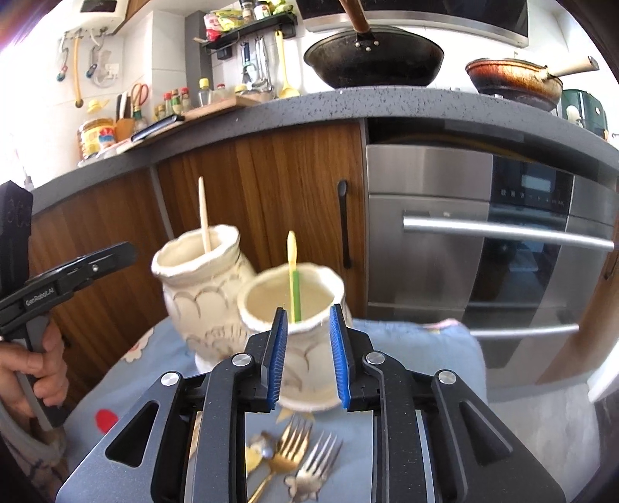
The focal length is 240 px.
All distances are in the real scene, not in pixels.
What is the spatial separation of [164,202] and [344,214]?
44.1 cm

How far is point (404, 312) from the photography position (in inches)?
17.21

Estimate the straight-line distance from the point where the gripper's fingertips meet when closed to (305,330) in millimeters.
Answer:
19

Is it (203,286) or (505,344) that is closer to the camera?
(203,286)

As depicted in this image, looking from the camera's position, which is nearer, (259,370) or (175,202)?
(259,370)

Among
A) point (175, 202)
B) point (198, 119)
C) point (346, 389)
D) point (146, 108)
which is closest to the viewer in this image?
point (346, 389)

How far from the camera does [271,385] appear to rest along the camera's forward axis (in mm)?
69

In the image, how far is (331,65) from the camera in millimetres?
414

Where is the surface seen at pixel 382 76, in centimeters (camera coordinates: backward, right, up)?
(-39.6, 16.0, 39.4)

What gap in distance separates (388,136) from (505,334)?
429mm

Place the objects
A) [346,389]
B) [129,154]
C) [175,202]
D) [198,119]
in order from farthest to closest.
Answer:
[175,202], [129,154], [198,119], [346,389]

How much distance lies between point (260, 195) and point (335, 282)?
0.28 metres

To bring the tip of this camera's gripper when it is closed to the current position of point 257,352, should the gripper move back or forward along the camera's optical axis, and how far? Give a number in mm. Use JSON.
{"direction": "back", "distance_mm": 46}

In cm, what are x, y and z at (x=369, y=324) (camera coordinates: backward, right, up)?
(-28.7, 7.5, -8.6)

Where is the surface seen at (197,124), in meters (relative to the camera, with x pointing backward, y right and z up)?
(-0.347, -0.203, 0.236)

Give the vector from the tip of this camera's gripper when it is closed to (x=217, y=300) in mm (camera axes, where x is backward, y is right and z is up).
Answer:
(-43, -73, 2)

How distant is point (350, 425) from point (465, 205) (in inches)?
13.25

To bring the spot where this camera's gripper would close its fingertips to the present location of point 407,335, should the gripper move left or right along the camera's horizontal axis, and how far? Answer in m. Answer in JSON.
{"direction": "right", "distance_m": 0.117}

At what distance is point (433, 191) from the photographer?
317mm

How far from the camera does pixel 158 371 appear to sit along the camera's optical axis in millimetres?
234

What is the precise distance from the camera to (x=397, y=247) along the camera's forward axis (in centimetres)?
37.9

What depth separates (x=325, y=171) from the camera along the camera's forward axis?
356 millimetres

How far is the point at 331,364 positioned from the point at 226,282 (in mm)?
102

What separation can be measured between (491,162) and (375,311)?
1.145 ft

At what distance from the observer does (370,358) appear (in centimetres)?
7.5

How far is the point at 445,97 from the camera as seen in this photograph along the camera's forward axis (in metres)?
0.22
